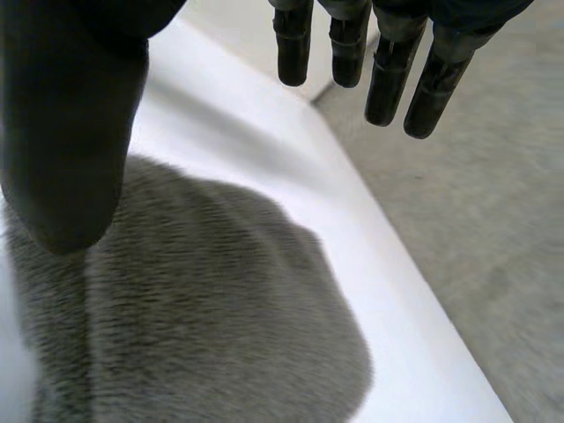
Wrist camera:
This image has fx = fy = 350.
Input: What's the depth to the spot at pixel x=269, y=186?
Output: 464 mm
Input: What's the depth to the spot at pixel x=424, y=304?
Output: 581 mm
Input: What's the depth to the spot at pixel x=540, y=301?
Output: 540 mm
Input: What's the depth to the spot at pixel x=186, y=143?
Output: 395 mm
